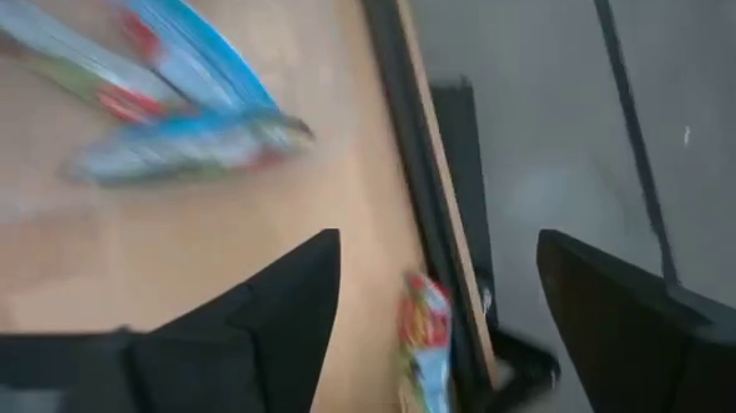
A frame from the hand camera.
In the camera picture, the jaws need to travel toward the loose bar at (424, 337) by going down.
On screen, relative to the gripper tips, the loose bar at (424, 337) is lower.
